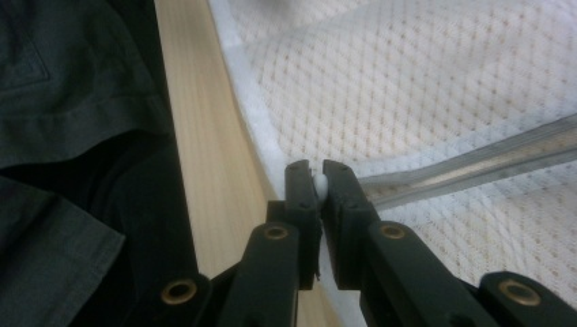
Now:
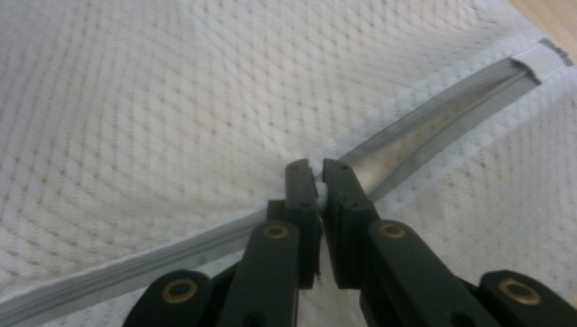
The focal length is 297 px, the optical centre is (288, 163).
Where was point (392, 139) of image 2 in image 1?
out of view
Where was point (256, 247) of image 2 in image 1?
on the gripper
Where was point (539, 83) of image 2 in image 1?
out of view
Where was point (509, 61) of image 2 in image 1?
out of view
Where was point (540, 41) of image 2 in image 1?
out of view
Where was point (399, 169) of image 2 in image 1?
out of view
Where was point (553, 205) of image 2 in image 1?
out of view
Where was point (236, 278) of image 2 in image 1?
on the gripper
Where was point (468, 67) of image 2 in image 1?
out of view
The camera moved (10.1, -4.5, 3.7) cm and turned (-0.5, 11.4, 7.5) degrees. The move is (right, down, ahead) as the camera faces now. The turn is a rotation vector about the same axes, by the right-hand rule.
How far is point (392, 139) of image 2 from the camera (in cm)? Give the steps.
In image 1: out of view, so can't triangulate
Depth by eye ≈ 11.5 cm
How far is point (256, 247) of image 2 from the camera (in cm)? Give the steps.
In image 1: it moves with the camera, so can't triangulate
Depth by eye ≈ 6.3 cm
